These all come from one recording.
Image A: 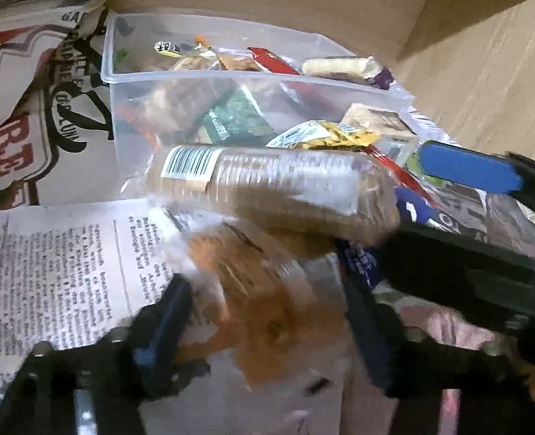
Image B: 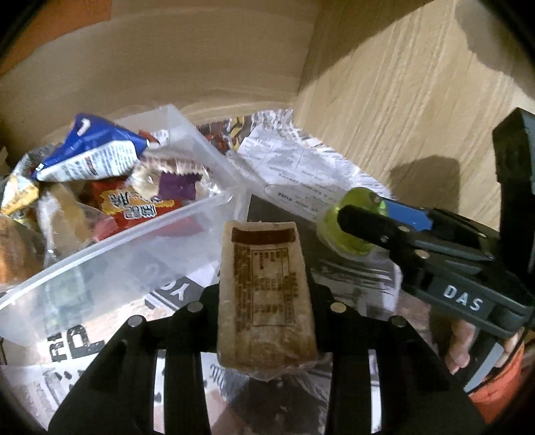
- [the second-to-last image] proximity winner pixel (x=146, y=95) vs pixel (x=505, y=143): pixel (x=146, y=95)
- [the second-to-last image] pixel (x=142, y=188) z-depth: 6.4 inches
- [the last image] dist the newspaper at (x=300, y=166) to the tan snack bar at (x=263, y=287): 8.9 inches
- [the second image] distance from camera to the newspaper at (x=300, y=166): 11.1 inches
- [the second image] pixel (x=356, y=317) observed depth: 2.9 inches
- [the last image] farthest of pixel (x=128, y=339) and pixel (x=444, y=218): pixel (x=444, y=218)
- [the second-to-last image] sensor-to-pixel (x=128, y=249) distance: 5.1 inches
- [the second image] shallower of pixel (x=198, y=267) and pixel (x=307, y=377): pixel (x=307, y=377)
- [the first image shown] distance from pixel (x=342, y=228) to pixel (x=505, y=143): 15.7 inches
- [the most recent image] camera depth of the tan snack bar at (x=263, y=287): 3.3 inches
